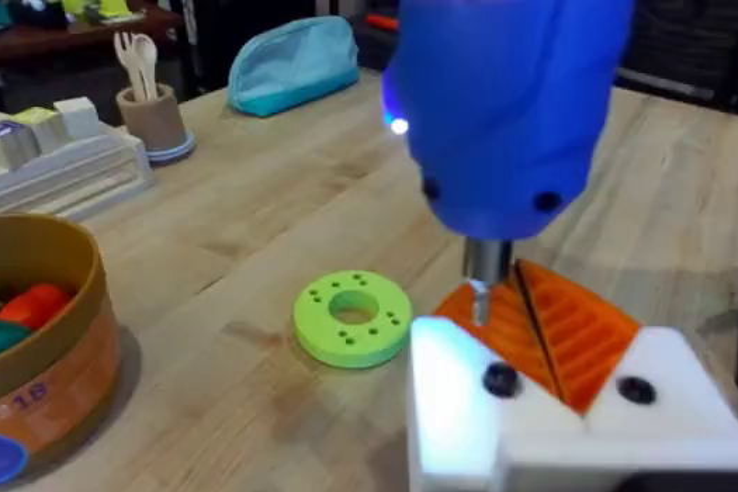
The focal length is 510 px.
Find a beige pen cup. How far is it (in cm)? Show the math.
Location: (152, 120)
Edge pixels: (127, 126), (178, 110)
Apparent span = √((178 - 127)² + (126 - 110)²) = 53 px
Actual span ≈ 5.5 cm
Depth = focal length · actual span / apparent span = 510 · 5.5 / 53 = 52.9 cm
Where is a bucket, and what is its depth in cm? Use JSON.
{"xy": [38, 367], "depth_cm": 24.8}
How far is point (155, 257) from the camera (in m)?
0.445
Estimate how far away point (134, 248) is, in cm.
45.3
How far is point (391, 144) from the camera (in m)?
0.642
